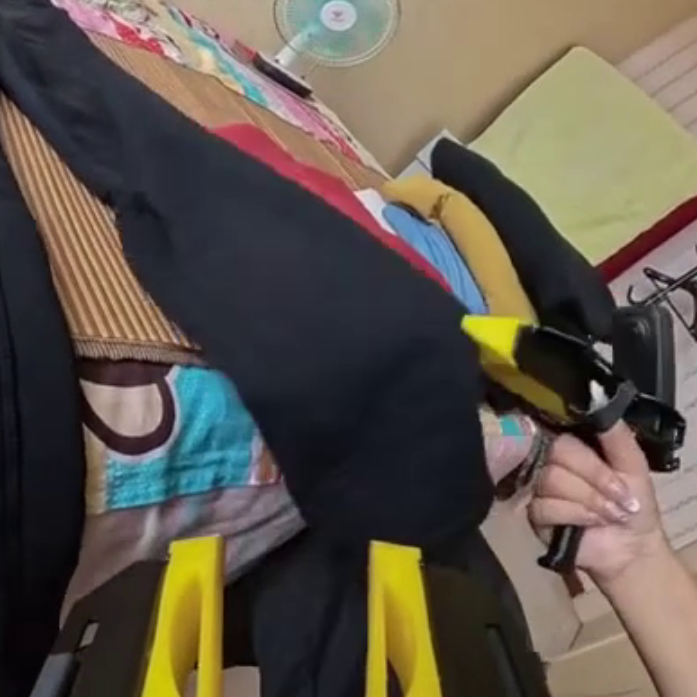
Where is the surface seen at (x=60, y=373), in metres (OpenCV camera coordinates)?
(-0.155, 0.004, 0.255)

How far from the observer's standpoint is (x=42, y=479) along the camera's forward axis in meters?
0.23

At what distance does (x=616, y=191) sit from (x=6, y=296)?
8.780ft

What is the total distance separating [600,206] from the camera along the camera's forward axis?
239.1 centimetres

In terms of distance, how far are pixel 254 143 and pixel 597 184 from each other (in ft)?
7.33

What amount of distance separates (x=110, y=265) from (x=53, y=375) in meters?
0.13

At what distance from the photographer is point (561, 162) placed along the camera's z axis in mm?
2504

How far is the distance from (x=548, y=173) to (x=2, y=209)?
2.68 meters

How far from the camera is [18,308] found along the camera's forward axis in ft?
0.83

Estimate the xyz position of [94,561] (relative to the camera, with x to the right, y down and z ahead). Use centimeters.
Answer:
(-16.2, 12.4, 27.5)

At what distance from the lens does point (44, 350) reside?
25.3 cm

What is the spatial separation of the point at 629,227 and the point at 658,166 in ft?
1.17

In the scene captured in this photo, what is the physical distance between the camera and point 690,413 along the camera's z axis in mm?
2373

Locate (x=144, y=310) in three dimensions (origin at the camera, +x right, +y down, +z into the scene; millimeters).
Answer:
(-139, -33, 347)

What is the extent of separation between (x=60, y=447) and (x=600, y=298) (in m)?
0.85

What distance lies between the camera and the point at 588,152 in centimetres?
243.2

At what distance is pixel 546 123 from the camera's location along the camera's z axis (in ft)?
8.40

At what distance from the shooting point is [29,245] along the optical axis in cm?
28.2
